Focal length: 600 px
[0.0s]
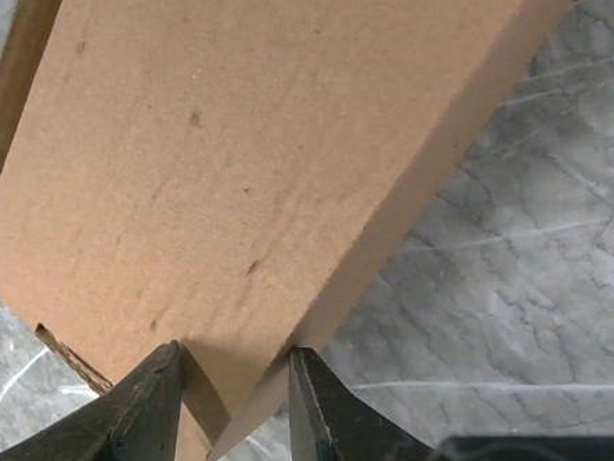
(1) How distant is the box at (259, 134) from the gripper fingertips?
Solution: 5.5 cm
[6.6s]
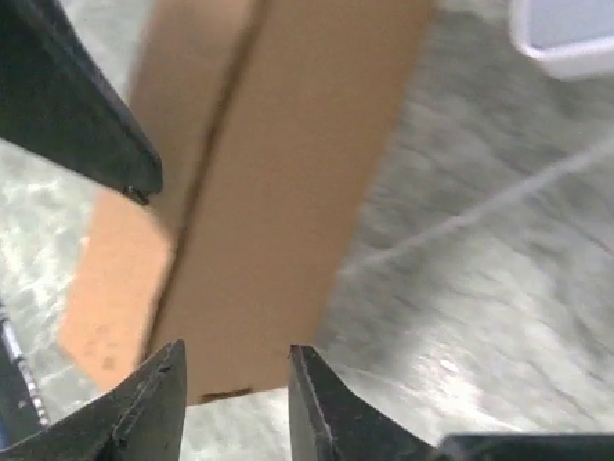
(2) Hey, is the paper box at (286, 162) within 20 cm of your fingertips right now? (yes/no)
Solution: yes
